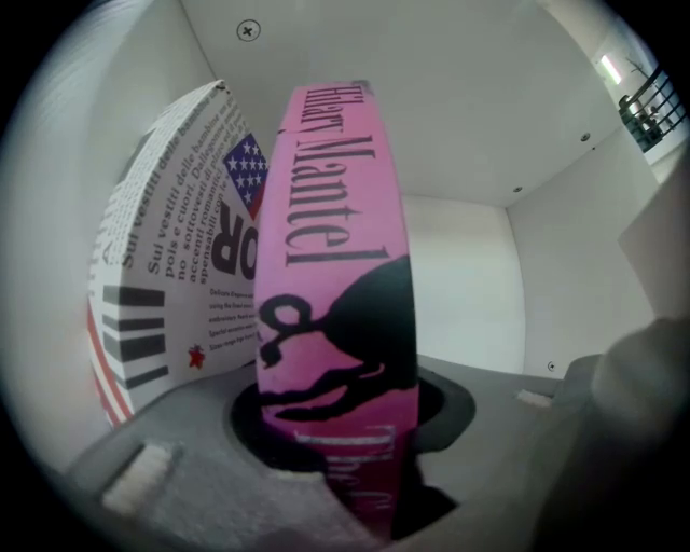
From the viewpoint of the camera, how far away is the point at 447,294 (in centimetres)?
19.3

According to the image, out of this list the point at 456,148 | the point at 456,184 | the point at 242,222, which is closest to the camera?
the point at 242,222

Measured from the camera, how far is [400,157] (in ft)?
0.463

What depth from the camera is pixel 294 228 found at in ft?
0.183

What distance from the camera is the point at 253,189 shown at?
8.5 cm

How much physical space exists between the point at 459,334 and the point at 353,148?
0.775ft

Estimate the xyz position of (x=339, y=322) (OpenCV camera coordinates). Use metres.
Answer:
(-0.003, 0.016, 0.049)

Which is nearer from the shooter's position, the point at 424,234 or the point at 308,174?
the point at 308,174

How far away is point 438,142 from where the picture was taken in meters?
0.118

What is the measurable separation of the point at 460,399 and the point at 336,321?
5.8cm

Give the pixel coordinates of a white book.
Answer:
(178, 281)

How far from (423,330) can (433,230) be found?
5.30 inches

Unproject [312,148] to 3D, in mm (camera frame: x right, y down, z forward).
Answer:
(-17, -58, 65)

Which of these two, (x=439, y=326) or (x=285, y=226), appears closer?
(x=285, y=226)

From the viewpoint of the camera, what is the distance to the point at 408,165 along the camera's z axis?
0.494 ft

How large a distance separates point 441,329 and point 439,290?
0.165ft

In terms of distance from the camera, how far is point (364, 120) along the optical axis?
70mm

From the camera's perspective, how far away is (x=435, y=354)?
7.05 inches
